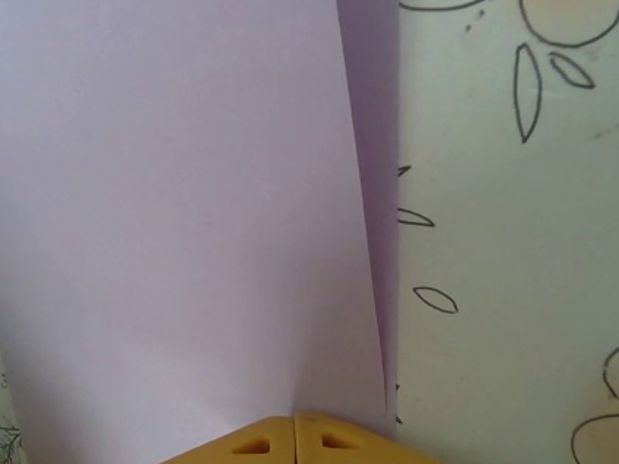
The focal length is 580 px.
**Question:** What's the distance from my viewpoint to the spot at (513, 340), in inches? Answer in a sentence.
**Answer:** The spot at (513, 340) sits 2.8in from the camera.

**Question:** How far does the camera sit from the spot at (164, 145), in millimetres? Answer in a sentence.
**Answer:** The spot at (164, 145) appears at a camera distance of 89mm.

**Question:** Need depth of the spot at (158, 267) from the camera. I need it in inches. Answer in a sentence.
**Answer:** From the lens, the spot at (158, 267) is about 3.9in away.

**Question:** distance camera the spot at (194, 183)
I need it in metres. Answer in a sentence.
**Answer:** Along the camera's viewing axis, the spot at (194, 183) is 0.088m out.

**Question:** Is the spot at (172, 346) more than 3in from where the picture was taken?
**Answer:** Yes.

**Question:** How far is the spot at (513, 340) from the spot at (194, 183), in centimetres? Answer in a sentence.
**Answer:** The spot at (513, 340) and the spot at (194, 183) are 5.1cm apart.

